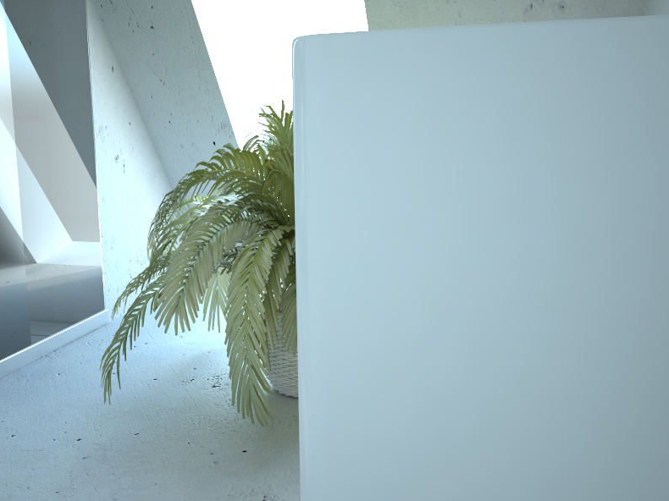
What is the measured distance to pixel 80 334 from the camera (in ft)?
9.52

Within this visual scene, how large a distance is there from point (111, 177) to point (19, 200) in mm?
598

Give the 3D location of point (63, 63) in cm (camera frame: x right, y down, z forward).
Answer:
(-101, -69, 272)

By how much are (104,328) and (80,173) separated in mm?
638

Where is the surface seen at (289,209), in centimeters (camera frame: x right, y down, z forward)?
(-13, -12, 220)

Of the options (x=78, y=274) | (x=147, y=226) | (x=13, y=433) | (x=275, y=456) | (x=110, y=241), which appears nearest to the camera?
(x=275, y=456)

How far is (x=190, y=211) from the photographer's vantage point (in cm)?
214

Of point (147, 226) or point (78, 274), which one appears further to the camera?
point (147, 226)

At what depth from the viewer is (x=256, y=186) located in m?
2.15

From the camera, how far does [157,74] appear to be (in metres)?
3.10

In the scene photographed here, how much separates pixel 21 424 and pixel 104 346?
0.70 m

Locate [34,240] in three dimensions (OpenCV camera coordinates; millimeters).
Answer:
(-1063, -34, 2610)

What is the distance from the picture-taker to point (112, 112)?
3.07 metres

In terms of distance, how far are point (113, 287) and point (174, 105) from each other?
0.83 m

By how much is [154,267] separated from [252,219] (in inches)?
12.1

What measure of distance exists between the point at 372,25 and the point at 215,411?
1.49 meters

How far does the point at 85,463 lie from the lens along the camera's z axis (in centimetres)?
188

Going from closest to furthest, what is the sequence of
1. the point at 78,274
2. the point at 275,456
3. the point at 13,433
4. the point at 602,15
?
1. the point at 275,456
2. the point at 13,433
3. the point at 602,15
4. the point at 78,274

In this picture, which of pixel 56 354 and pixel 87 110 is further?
pixel 87 110

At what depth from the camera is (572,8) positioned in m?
2.56

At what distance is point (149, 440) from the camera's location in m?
2.01

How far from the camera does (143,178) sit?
3.35 m

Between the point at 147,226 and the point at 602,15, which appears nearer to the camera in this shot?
the point at 602,15
